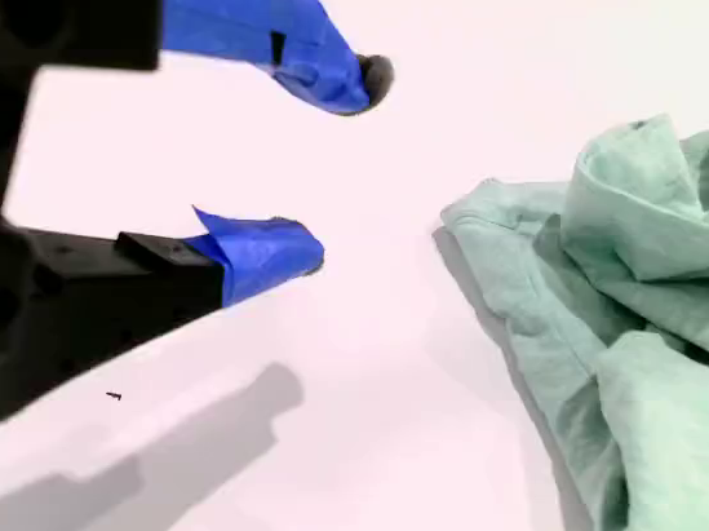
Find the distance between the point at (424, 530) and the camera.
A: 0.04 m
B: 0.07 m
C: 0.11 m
C
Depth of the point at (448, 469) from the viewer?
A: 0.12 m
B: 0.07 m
A
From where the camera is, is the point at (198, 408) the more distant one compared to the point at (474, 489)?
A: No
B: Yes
B
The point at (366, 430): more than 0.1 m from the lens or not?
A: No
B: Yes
B
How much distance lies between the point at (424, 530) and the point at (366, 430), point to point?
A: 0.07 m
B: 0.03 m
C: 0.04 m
B
